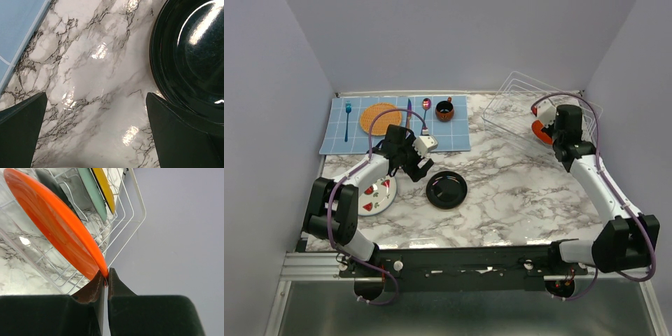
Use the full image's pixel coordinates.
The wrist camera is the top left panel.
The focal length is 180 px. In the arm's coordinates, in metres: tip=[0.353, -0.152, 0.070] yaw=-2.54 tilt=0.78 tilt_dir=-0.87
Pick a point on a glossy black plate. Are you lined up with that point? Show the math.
Glossy black plate: at (202, 49)
Where the gripper would land, going straight down: (103, 86)
Gap right in the image ≈ 0.103 m
Gap up in the image ≈ 0.040 m
Image right, in the arm's axes = (cos(yaw), sin(yaw)) = (cos(-2.54), sin(-2.54)) = (-0.824, -0.566)
Image up, in the arm's axes = (-sin(yaw), cos(yaw)) = (0.566, -0.824)
Move = gap right × image right + gap up × image up = 0.103 × (-0.824, -0.566) + 0.040 × (0.566, -0.824) = (-0.062, -0.091) m
Goal = tip + move = (0.353, -0.152) + (-0.062, -0.091) = (0.291, -0.243) m
Distance to move = √((-0.062)² + (-0.091)²) = 0.110 m
Lined up (within 0.02 m)? 0.110 ≥ 0.02, so no
